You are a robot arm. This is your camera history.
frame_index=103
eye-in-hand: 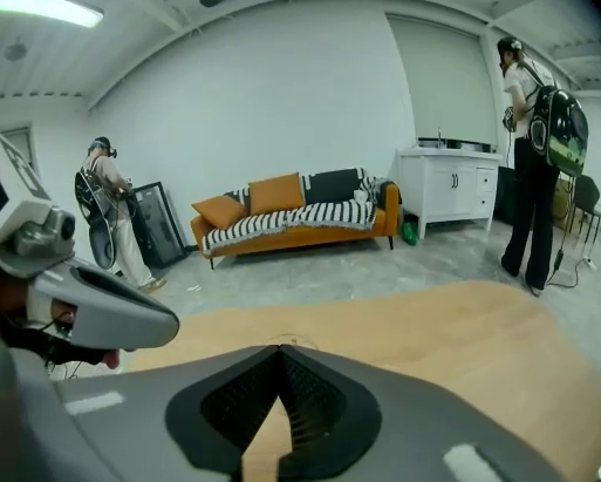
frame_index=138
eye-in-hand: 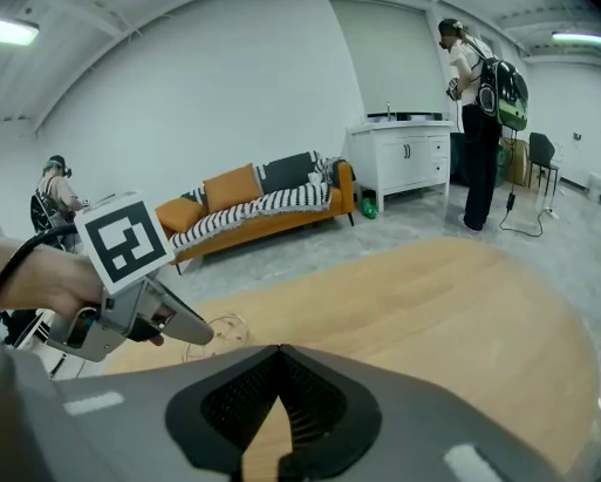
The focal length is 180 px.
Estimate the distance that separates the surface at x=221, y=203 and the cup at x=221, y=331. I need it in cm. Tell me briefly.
They're about 145 cm apart.
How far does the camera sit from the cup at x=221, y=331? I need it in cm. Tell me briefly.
Somewhere near 29 cm.
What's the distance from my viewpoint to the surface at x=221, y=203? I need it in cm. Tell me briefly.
151 cm or so.
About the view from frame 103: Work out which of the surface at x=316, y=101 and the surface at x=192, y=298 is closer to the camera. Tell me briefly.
The surface at x=192, y=298, it seems.
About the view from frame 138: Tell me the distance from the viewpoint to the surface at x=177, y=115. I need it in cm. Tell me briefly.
Approximately 132 cm.
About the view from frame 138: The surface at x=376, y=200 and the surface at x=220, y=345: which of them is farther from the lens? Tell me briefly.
It would be the surface at x=376, y=200.
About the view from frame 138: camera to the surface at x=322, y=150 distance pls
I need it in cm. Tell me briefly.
It's about 173 cm away.
